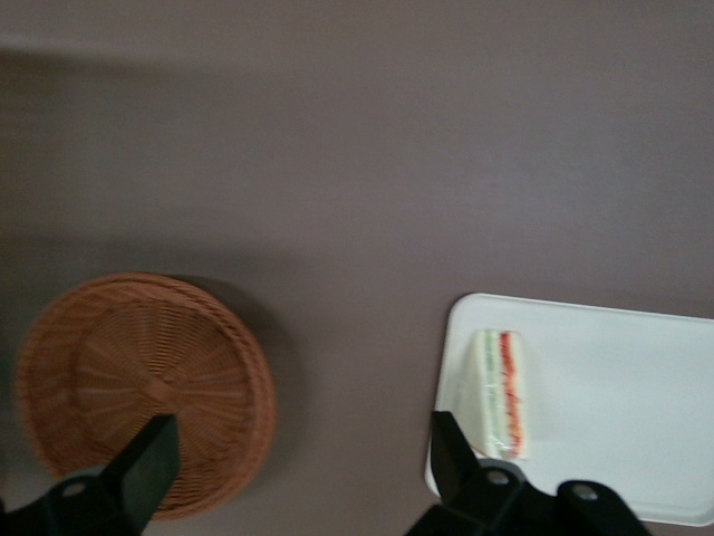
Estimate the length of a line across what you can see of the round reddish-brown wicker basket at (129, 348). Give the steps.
Physical size ≈ 29.0 cm
Edges: (27, 339), (269, 443)
Size in pixels = √((269 - 27)² + (443 - 339)²) = 263 px
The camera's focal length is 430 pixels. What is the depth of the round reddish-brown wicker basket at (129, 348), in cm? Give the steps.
Distance = focal length × physical size / size in pixels = 430 × 29.0 / 263 = 47.4 cm
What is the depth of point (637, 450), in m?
0.533
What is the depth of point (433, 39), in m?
0.470
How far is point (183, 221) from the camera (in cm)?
50.2
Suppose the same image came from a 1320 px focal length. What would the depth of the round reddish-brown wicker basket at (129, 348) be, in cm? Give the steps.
Distance = focal length × physical size / size in pixels = 1320 × 29.0 / 263 = 145.6 cm
